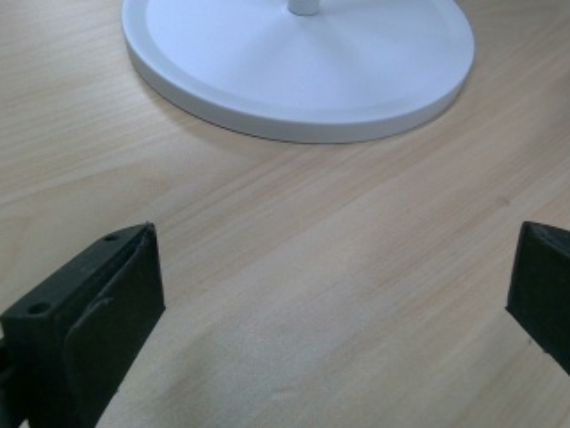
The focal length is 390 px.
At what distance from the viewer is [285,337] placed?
0.13 m

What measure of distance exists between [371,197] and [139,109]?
0.12 m

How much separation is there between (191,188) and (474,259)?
0.397 feet

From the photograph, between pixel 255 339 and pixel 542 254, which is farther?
pixel 255 339

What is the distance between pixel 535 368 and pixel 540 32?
0.793 feet

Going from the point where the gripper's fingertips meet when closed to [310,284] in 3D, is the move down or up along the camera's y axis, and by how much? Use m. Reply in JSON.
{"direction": "down", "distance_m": 0.019}

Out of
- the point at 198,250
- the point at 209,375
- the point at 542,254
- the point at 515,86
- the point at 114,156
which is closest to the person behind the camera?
the point at 542,254

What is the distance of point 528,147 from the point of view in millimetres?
195

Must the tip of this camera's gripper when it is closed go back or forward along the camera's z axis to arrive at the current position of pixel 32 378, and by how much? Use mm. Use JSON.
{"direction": "back", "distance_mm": 54}

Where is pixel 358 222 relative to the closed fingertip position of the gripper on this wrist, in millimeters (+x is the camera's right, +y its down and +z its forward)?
(18, -4, 48)

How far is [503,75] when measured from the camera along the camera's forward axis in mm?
230

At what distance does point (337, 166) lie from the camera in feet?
0.58

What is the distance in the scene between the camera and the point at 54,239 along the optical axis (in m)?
0.15

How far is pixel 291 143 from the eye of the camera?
0.606 ft

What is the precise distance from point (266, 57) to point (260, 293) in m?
0.13

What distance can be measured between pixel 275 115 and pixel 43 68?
0.13m

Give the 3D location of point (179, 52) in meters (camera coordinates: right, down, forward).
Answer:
(-0.054, -0.083, 0.200)

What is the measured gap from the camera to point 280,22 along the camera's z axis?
0.23 metres

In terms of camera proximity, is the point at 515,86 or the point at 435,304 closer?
the point at 435,304

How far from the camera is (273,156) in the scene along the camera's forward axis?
0.18 m

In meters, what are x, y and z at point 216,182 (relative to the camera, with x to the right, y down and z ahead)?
(-0.030, -0.013, 0.169)

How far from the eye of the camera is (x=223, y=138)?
0.18 meters

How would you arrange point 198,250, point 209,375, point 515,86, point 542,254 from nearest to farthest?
1. point 542,254
2. point 209,375
3. point 198,250
4. point 515,86

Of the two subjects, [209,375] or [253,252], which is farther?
[253,252]

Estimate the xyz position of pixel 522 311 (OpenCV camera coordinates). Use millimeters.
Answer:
(55, 22, 87)

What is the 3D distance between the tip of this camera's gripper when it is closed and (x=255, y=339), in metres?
0.05

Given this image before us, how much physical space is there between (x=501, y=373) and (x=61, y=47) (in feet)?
0.85
